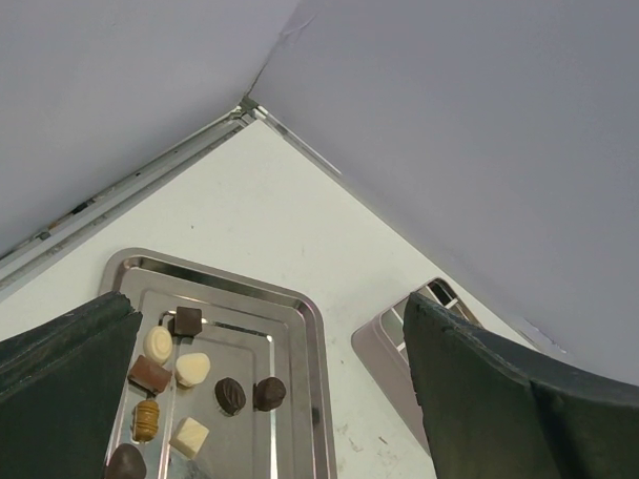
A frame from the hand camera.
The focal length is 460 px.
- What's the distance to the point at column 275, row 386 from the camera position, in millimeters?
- Roughly 461 mm.
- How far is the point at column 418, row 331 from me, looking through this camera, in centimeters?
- Looks like 13.4 cm.
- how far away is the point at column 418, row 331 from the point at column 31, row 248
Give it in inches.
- Approximately 18.1 in.
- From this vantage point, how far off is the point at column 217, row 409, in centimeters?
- About 42.9 cm.
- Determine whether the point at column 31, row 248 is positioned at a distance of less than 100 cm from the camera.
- yep
